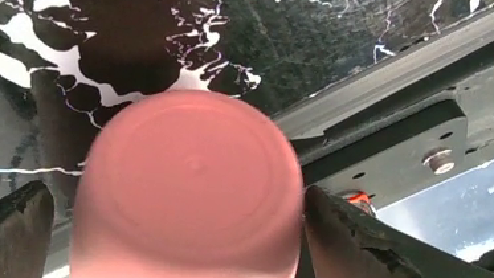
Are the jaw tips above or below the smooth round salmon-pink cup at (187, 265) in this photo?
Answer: Above.
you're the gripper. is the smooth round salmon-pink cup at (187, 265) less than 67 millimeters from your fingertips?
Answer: Yes.
